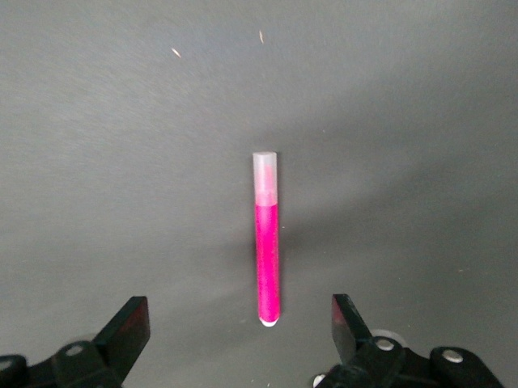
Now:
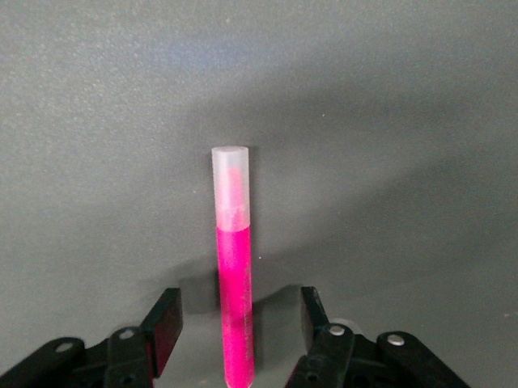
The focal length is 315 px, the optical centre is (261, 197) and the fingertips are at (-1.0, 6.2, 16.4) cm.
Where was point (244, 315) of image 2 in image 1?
[273, 266]
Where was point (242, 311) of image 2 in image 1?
[272, 262]
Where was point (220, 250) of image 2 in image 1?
[257, 219]
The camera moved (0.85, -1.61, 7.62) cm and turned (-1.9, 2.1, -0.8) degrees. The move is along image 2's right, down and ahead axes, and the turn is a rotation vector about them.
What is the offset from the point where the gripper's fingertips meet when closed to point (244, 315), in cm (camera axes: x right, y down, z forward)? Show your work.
In image 1: (273, 266)
Lens distortion: small
Without the rotation = (273, 266) rotated by (1.9, -2.1, 0.8) degrees = (261, 255)
Shift in y = 255 − 315 = -60 px
Pixels from centre = 255 − 197 = 58 px
Depth = (focal length × move down − pixels from centre × move ahead) ÷ shift = (315 × (-1.61) − 58 × 7.62) ÷ (-60) = (-507.15 − 441.96) ÷ (-60) = -949.11 ÷ (-60) = 15.8 cm
Right of the camera = (x − centre x) × depth ÷ focal length = (244 − 261) × 15.8 ÷ 315 = -0.9 cm
Down from the camera = (y − centre y) × depth ÷ focal length = (315 − 197) × 15.8 ÷ 315 = 5.9 cm
Offset = (right, down, depth) − fingertips = (-0.9, 5.9, 15.8) − (-1.0, 6.2, 16.4) = (0.1, -0.3, -0.6) cm
Between the fingers? yes
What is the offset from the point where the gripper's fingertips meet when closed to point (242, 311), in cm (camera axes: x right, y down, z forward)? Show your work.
In image 1: (272, 262)
Lens distortion: small
Without the rotation = (272, 262) rotated by (1.9, -2.1, 0.8) degrees = (260, 251)
Shift in y = 251 − 311 = -60 px
Pixels from centre = 251 − 197 = 54 px
Depth = (focal length × move down − pixels from centre × move ahead) ÷ shift = (315 × (-1.61) − 54 × 7.62) ÷ (-60) = (-507.15 − 411.48) ÷ (-60) = -918.63 ÷ (-60) = 15.3 cm
Right of the camera = (x − centre x) × depth ÷ focal length = (242 − 261) × 15.3 ÷ 315 = -0.9 cm
Down from the camera = (y − centre y) × depth ÷ focal length = (311 − 197) × 15.3 ÷ 315 = 5.5 cm
Offset = (right, down, depth) − fingertips = (-0.9, 5.5, 15.3) − (-1.0, 6.2, 16.4) = (0.1, -0.7, -1.1) cm
Between the fingers? yes
